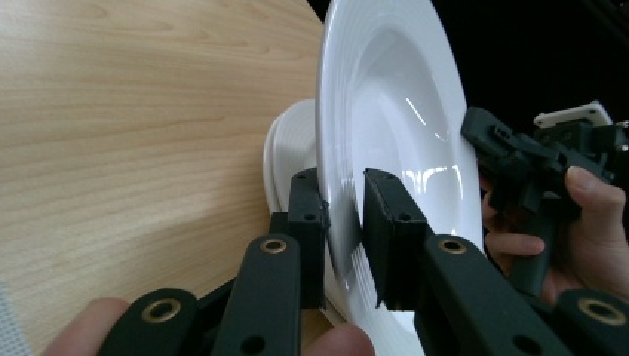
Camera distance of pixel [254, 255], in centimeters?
6.6 centimeters

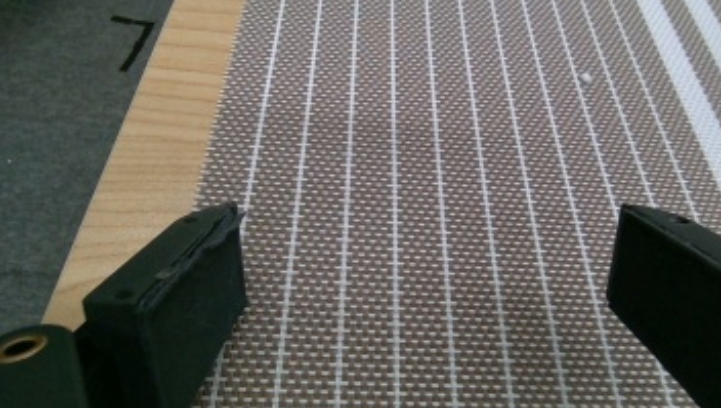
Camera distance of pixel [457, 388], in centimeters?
9.8 centimeters

